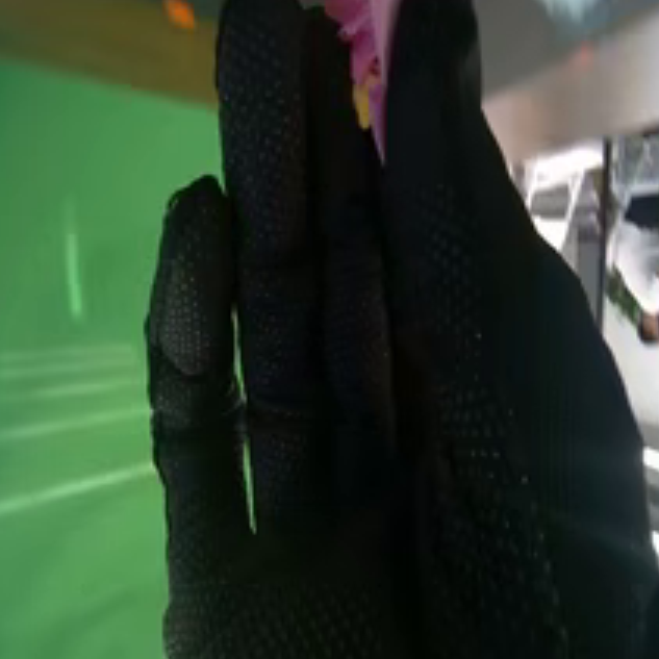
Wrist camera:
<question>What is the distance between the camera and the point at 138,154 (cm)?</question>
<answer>Looks like 36.6 centimetres.</answer>
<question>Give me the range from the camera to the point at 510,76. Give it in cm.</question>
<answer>It's 33.3 centimetres away.</answer>
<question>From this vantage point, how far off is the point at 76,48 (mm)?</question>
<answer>Maybe 287 millimetres.</answer>
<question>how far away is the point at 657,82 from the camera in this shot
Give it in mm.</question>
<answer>Roughly 338 millimetres from the viewpoint.</answer>
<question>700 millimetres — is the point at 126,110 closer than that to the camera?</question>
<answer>Yep</answer>
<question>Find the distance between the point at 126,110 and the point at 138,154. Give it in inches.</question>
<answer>I'd say 1.0 inches.</answer>
